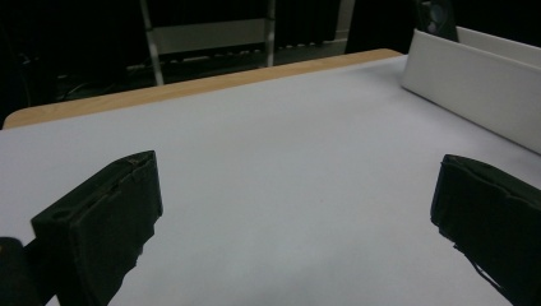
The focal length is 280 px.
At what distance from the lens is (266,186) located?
0.913 ft

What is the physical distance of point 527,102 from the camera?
1.096ft

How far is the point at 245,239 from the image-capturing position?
23.0cm

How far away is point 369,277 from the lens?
20.8cm

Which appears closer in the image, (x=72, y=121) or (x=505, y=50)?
(x=72, y=121)

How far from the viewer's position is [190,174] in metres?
0.29

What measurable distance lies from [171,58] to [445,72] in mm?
2033

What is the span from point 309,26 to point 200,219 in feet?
8.28

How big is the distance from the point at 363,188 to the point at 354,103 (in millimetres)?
187

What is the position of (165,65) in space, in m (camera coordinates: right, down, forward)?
(-0.791, -0.660, 2.074)

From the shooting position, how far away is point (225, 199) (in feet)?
0.86

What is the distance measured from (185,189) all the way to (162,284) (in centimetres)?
9.5

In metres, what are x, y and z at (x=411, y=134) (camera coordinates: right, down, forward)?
(0.188, -0.025, 0.368)

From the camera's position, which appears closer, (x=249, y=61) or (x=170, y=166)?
(x=170, y=166)

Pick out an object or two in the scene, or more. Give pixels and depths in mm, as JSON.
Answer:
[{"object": "tray", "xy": [471, 82], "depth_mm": 380}]

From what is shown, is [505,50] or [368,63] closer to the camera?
[505,50]

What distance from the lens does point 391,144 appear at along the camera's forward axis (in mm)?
348

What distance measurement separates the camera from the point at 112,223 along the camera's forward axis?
2.58 inches
